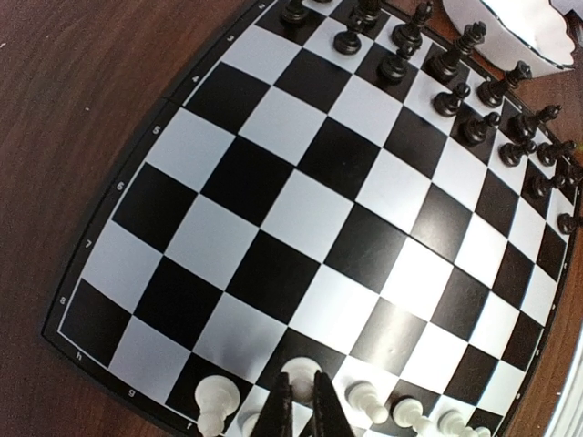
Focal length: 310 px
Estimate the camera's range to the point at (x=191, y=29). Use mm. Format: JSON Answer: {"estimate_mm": 157}
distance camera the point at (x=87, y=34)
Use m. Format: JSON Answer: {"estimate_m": 0.146}
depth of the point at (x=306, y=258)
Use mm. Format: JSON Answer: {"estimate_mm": 134}
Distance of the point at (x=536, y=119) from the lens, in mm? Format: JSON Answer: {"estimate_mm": 148}
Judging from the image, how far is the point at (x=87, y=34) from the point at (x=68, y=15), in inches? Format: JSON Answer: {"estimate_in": 1.5}
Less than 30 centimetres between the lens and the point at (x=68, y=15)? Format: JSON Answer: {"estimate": true}
